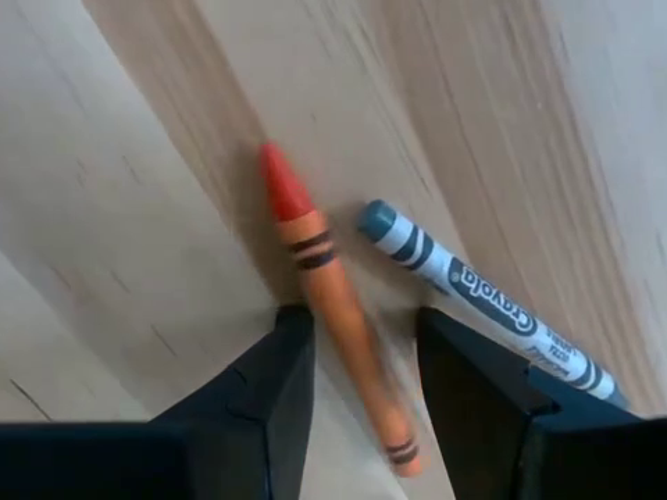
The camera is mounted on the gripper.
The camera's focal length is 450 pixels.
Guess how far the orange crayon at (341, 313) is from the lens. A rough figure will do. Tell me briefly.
Estimated at 0.10 m.

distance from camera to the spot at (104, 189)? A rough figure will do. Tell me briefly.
0.09 m, roughly.

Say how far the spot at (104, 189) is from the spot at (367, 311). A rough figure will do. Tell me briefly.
Looks like 0.06 m.

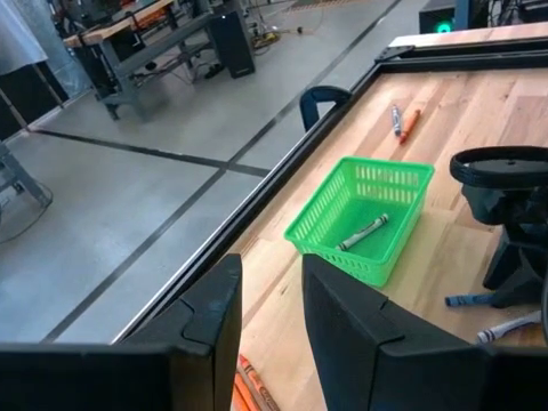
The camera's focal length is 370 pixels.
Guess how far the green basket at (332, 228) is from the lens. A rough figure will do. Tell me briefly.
Estimated at 0.46 m.

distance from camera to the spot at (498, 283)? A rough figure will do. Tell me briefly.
0.35 m, roughly.

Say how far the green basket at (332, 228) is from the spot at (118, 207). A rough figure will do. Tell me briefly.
Looks like 2.25 m.

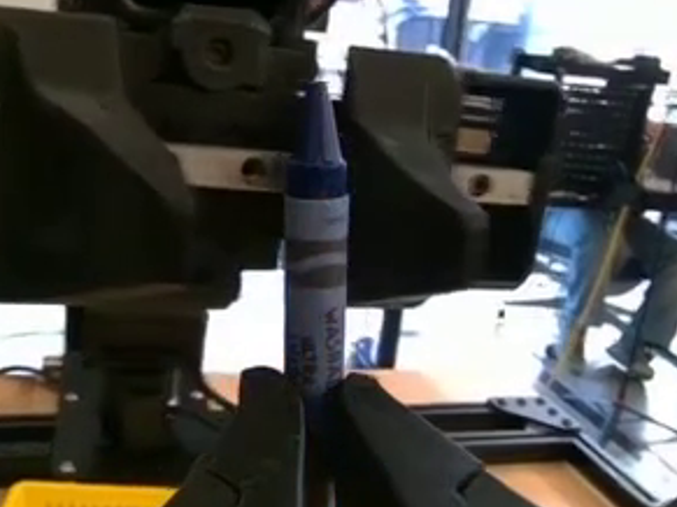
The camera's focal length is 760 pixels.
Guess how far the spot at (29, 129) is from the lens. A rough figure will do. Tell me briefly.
Estimated at 0.14 m.

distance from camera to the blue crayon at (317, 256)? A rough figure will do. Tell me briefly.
0.10 m, roughly.

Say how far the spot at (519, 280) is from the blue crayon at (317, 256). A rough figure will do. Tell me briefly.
Looks like 0.12 m.

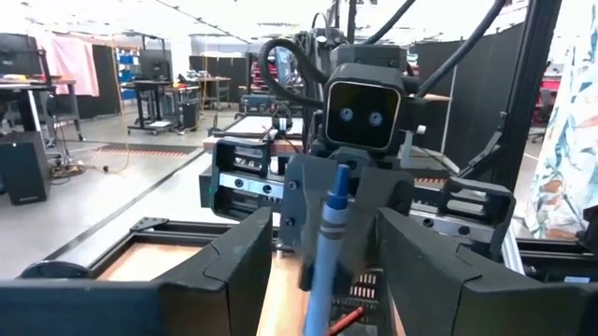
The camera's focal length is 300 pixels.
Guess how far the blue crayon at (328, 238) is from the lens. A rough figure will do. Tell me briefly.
Estimated at 0.12 m.

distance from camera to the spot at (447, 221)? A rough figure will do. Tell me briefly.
0.18 m, roughly.

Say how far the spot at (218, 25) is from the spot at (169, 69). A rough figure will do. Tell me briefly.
Looks like 1.16 m.

